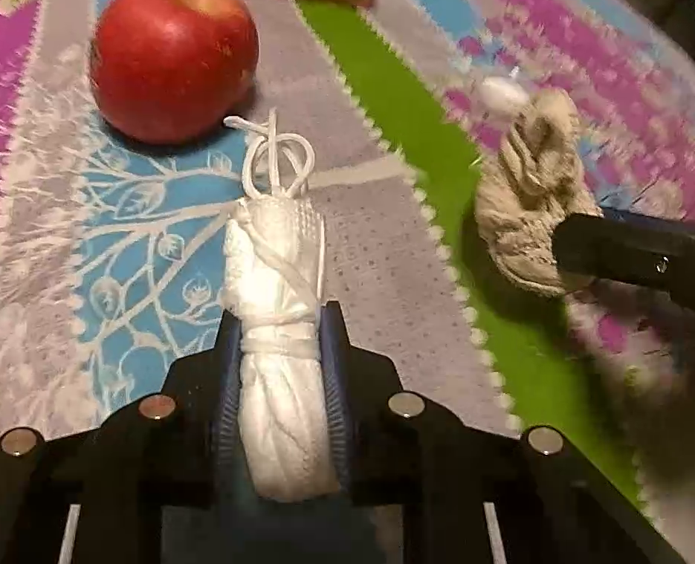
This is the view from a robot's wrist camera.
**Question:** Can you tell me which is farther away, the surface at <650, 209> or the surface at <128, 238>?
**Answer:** the surface at <650, 209>

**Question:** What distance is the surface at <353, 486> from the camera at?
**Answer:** 7.1 cm

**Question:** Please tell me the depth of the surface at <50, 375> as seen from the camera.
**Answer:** 12.1 cm

